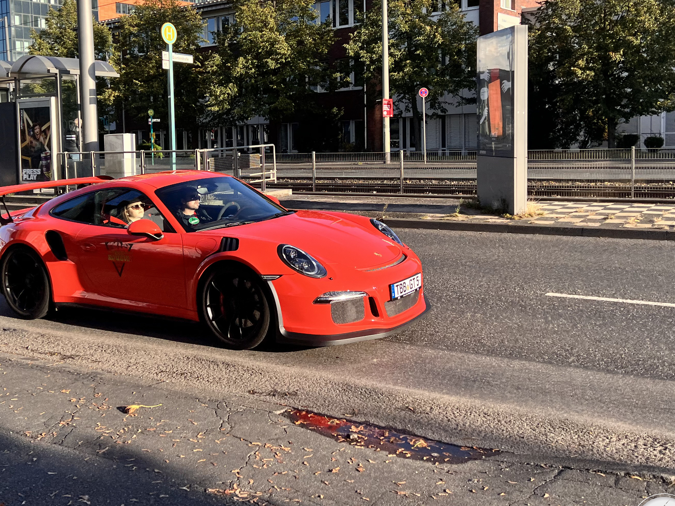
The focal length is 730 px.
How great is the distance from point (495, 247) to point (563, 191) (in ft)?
23.8

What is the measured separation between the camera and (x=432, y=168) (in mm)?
20618

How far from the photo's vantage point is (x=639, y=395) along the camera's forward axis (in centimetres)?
444

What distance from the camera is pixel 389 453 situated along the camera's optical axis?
3641 millimetres

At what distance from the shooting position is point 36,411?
433 centimetres

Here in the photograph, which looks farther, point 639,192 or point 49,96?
point 49,96

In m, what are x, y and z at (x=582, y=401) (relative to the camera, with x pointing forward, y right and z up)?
(4.35, 1.46, -0.89)

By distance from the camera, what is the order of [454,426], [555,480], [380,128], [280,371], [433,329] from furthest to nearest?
1. [380,128]
2. [433,329]
3. [280,371]
4. [454,426]
5. [555,480]

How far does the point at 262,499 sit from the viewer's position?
10.3 feet

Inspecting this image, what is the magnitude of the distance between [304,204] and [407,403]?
13496mm

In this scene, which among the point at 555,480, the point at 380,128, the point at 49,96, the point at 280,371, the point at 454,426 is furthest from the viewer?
the point at 380,128

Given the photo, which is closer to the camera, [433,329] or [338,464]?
[338,464]

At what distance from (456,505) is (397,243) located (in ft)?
10.2

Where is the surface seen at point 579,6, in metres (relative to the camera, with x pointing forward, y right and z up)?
(34.70, 11.70, 11.94)

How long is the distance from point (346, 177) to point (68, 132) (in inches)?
310

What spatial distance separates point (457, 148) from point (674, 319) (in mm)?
37517

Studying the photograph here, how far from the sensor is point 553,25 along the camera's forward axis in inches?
1398

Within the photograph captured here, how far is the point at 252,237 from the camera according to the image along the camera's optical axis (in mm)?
5448

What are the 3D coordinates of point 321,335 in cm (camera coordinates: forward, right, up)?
(508, -11, -57)

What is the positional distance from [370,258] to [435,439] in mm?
1857

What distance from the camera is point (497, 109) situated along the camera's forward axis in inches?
550

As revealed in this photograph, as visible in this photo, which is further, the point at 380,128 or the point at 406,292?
the point at 380,128

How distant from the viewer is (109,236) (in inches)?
240
